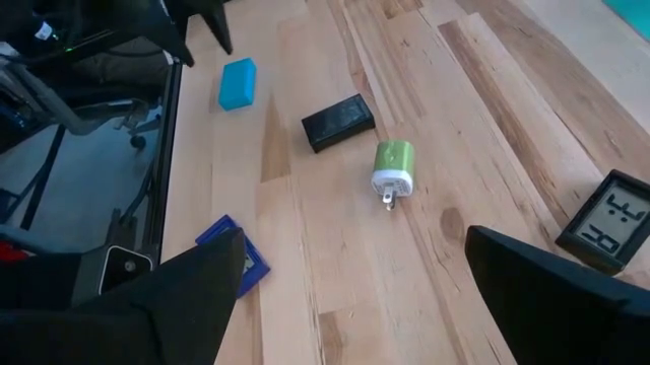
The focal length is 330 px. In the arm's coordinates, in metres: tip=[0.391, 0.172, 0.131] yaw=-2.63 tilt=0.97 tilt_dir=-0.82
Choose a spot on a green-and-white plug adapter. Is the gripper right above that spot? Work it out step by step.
Green-and-white plug adapter: at (392, 166)
Where the gripper would land: (416, 315)
Offset right in the picture: about -0.001 m
Offset up in the picture: about 0.099 m
Picture right, in the arm's axes = (cos(yaw), sin(yaw)) = (cos(-2.63), sin(-2.63)) = (-0.872, -0.490)
Picture up, in the arm's axes = (-sin(yaw), cos(yaw)) = (0.490, -0.872)
Move = offset right * picture right + offset up * picture up = -0.001 * (-0.872, -0.490) + 0.099 * (0.490, -0.872) = (0.049, -0.086) m
New position = tip + move = (0.391, 0.172) + (0.049, -0.086) = (0.440, 0.086) m
Distance to move = sqrt(0.049^2 + (-0.086)^2) = 0.099 m
Lined up (within 0.02 m)? 0.099 >= 0.02, so no
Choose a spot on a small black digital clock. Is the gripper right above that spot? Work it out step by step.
Small black digital clock: at (604, 223)
Where the gripper would land: (416, 315)
Offset right in the picture: about 0.123 m
Offset up in the picture: about 0.046 m
Picture right, in the arm's axes = (cos(yaw), sin(yaw)) = (cos(-2.63), sin(-2.63)) = (-0.872, -0.490)
Picture up, in the arm's axes = (-sin(yaw), cos(yaw)) = (0.490, -0.872)
Move = offset right * picture right + offset up * picture up = 0.123 * (-0.872, -0.490) + 0.046 * (0.490, -0.872) = (-0.085, -0.100) m
New position = tip + move = (0.391, 0.172) + (-0.085, -0.100) = (0.306, 0.072) m
Distance to move = sqrt((-0.085)^2 + (-0.100)^2) = 0.131 m
Lined up (within 0.02 m)? 0.131 >= 0.02, so no
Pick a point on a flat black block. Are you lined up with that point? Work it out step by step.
Flat black block: at (338, 121)
Where the gripper would land: (416, 315)
Offset right in the picture: about -0.045 m
Offset up in the picture: about 0.166 m
Picture right, in the arm's axes = (cos(yaw), sin(yaw)) = (cos(-2.63), sin(-2.63)) = (-0.872, -0.490)
Picture up, in the arm's axes = (-sin(yaw), cos(yaw)) = (0.490, -0.872)
Move = offset right * picture right + offset up * picture up = -0.045 * (-0.872, -0.490) + 0.166 * (0.490, -0.872) = (0.121, -0.123) m
New position = tip + move = (0.391, 0.172) + (0.121, -0.123) = (0.512, 0.049) m
Distance to move = sqrt(0.121^2 + (-0.123)^2) = 0.173 m
Lined up (within 0.02 m)? 0.173 >= 0.02, so no
